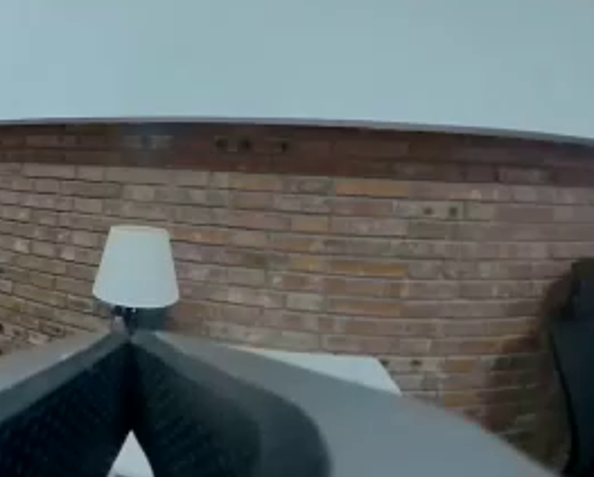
**Depth-wise, which is further back, the spot at (206, 84) or the spot at (224, 125)?**
spot at (224, 125)

**Is the spot at (310, 317) less than 50 centimeters away from where the picture was taken?**
no

**depth of the spot at (360, 73) relative to the spot at (166, 430), how much more
Answer in cm. Leave out the unit.**
79.7

**Ranking the spot at (16, 301) and the spot at (141, 98) by distance from the camera, which comes out farther?**
spot at (16, 301)

**Estimate the distance that separates the spot at (141, 98) and the spot at (224, 125). Answer in cm. Leave out the unit.**
27.2

